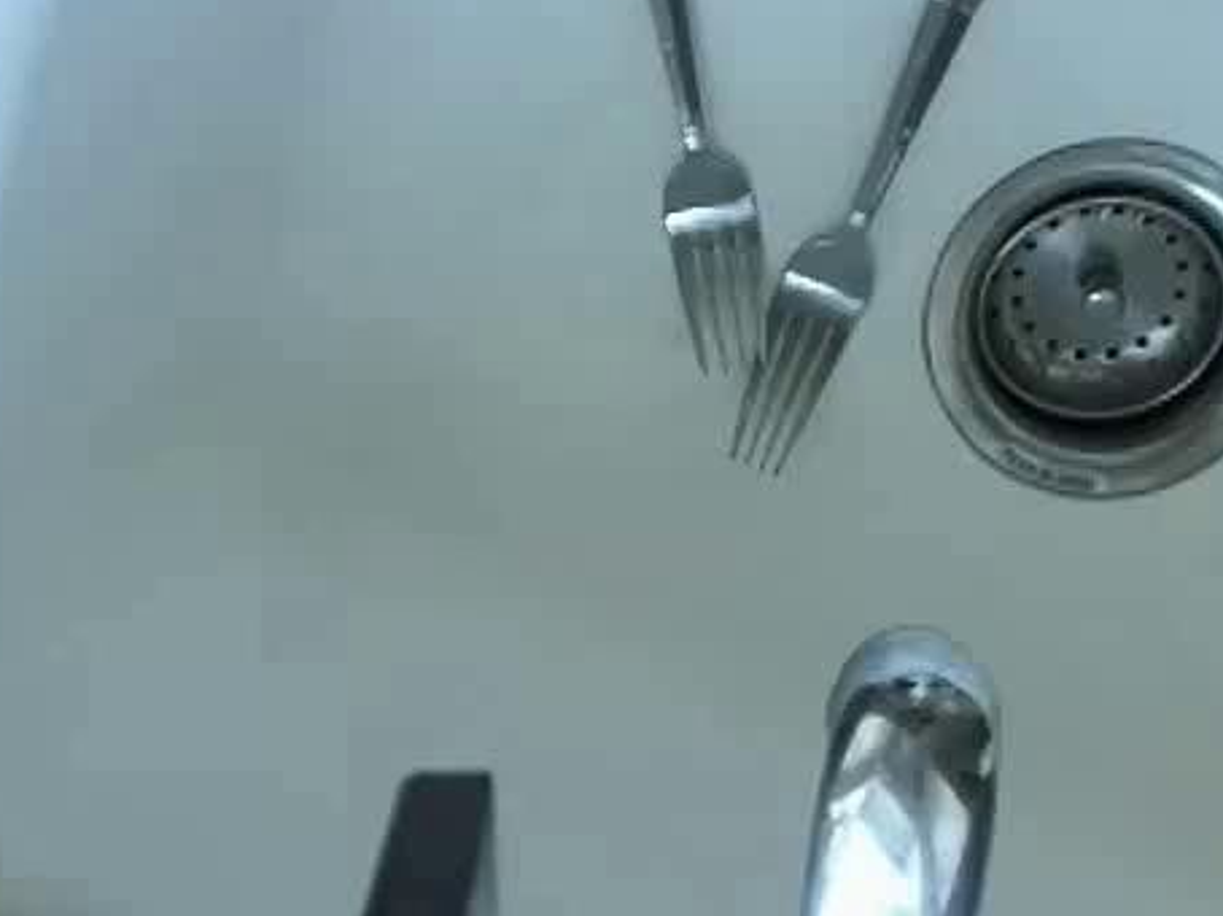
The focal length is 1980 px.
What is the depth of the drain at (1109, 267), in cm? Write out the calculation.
True size: about 11.3 cm
Edge pixels: (1109, 141), (1109, 497)
Size in pixels = 497 - 141 = 356 px
Distance = focal length * true size / size in pixels = 1980 * 11.3 / 356 = 62.8 cm
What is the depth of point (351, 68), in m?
0.596
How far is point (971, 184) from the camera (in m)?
0.603
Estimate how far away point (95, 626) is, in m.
0.665
